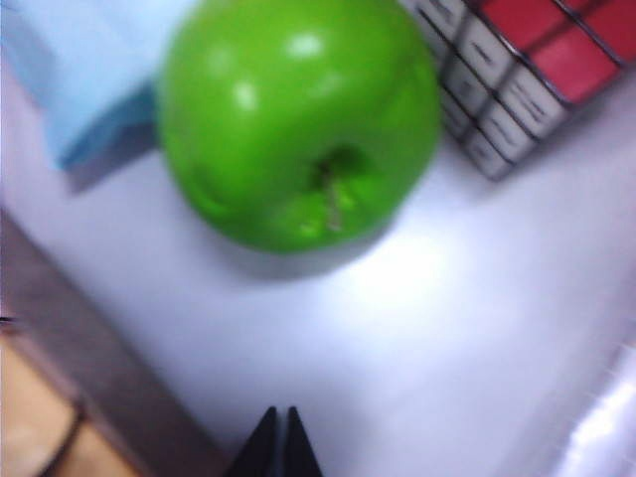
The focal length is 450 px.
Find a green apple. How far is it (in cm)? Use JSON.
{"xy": [299, 123], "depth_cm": 9.9}
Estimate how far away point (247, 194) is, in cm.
10.6
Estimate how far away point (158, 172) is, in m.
0.17
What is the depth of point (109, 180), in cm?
17.3
